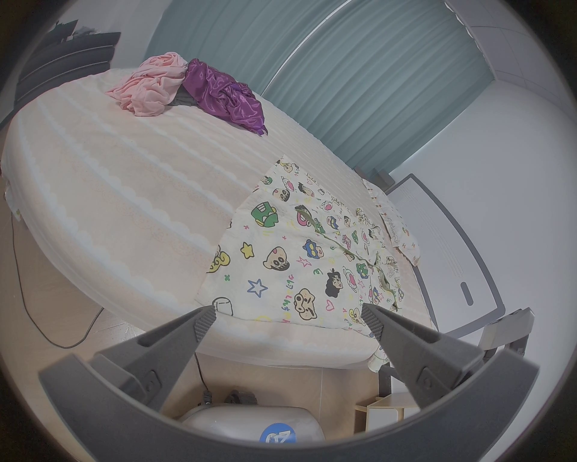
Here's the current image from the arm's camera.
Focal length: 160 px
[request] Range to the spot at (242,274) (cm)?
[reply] 18.5 cm
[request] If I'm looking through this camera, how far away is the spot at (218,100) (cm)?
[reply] 33.9 cm
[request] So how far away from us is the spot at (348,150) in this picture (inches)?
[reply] 61.4 in
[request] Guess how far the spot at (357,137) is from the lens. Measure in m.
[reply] 1.433 m
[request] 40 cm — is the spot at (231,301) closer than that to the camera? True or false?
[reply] True
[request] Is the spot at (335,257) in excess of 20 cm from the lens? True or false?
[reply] True
